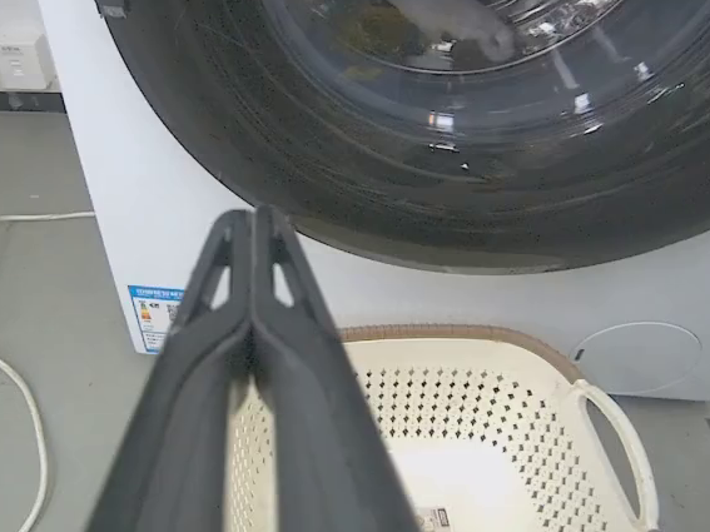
The range from the camera to the spot at [509, 446] is 24.6 in.
The distance between the camera and the spot at [575, 145] comes out to 17.2 in.
The distance between the lens and the spot at [569, 83] is 18.0 in.
Along the camera's viewing axis, the spot at [355, 86] is 17.9 in out.
The segment joining the spot at [575, 145] and the spot at [520, 15] has a length of 3.9 in.
Looking through the camera, the spot at [432, 249] is about 19.0 in away.
From the viewpoint of this photo, the spot at [594, 184] is 17.4 in away.
The distance between the lens and the spot at [520, 15] is 17.1 in.
